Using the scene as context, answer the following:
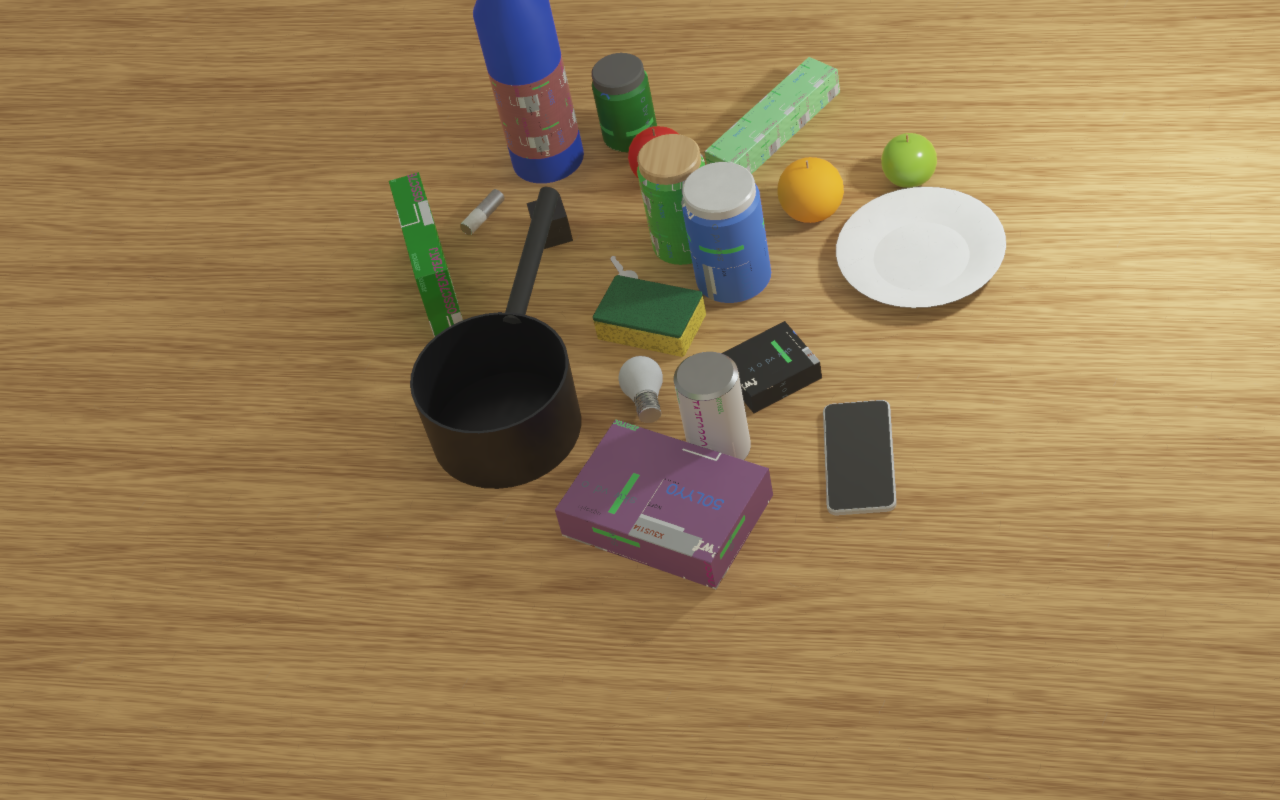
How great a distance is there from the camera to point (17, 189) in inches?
108.53

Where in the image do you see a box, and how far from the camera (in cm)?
(777,116), 257.3 cm

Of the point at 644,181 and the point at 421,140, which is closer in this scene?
the point at 644,181

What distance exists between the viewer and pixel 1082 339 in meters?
2.33

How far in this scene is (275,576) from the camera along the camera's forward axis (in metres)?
2.28

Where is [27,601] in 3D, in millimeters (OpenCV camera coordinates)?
(-648, 213, 2309)

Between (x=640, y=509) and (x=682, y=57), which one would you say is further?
(x=682, y=57)

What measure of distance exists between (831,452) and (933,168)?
413 mm

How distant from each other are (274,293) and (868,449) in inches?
29.57

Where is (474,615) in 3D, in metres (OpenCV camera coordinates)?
(-0.167, 0.218, 2.207)

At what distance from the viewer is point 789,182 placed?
2462 mm

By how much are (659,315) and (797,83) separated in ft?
1.29

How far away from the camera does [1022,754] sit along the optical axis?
200.7 centimetres

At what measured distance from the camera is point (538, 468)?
230.3 cm

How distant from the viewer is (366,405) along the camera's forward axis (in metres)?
2.42

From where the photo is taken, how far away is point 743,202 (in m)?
2.33

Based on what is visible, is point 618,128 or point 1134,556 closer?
point 1134,556

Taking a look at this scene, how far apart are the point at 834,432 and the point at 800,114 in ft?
1.60
